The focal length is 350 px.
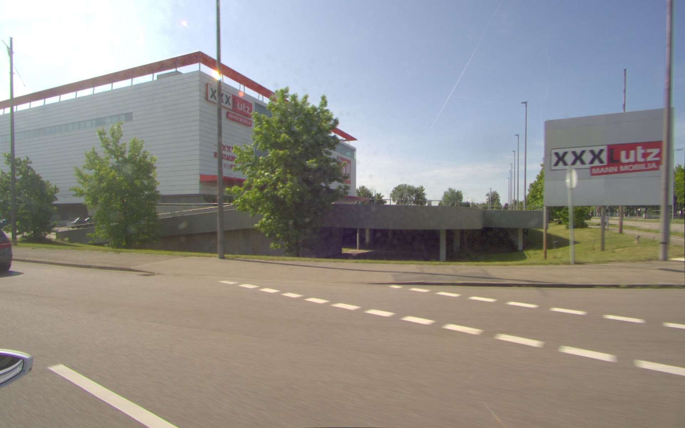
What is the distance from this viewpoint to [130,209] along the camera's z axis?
22.9m

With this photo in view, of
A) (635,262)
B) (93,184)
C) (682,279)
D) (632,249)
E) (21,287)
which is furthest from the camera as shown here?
(93,184)

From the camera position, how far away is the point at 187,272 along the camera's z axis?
1039cm

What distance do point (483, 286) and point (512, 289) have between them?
610 millimetres

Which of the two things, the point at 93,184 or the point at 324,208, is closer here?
the point at 324,208

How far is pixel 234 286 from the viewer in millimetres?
8220

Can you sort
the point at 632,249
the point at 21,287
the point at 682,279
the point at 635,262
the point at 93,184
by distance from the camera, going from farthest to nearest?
the point at 93,184
the point at 632,249
the point at 635,262
the point at 682,279
the point at 21,287

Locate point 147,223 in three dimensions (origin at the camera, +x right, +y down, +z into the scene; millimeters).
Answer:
(-13081, 154, 23479)

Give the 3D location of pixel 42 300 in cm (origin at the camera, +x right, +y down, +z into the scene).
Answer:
(-567, 146, 662)

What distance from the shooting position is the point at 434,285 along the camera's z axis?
8.35 metres

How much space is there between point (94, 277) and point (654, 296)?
13188 mm

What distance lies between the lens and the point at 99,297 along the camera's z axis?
6991 mm

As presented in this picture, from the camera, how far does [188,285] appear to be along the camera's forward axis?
831cm

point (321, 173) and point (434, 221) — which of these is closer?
point (321, 173)

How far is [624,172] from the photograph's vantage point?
16346 mm

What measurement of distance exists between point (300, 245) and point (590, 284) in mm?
12595

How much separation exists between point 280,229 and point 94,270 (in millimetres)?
7244

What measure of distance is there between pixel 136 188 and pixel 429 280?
21.1 metres

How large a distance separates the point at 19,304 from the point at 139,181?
19.8 m

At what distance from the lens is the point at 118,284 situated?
830 cm

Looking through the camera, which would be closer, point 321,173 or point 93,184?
point 321,173

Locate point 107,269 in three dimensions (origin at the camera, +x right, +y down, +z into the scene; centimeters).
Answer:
(-742, 147, 1103)

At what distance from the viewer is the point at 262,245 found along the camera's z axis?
22.6 metres
